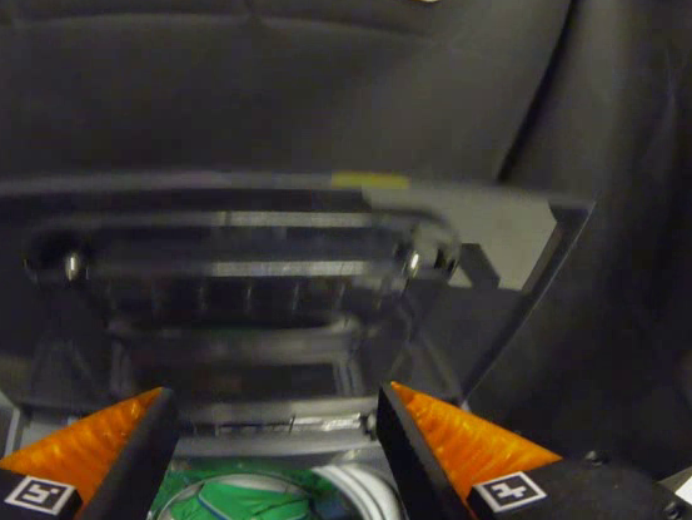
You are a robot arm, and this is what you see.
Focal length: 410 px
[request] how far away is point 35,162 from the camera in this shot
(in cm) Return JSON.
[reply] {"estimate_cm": 49.5}
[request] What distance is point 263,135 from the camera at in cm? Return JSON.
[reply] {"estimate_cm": 61.0}
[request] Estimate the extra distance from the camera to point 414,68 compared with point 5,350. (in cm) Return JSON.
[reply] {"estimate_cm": 40.2}
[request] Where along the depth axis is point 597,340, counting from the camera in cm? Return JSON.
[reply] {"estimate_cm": 69.6}
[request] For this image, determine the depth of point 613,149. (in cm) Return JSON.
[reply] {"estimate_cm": 59.0}
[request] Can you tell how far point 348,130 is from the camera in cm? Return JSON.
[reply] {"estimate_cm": 65.0}
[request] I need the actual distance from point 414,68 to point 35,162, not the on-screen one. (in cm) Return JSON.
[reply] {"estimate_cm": 63.9}
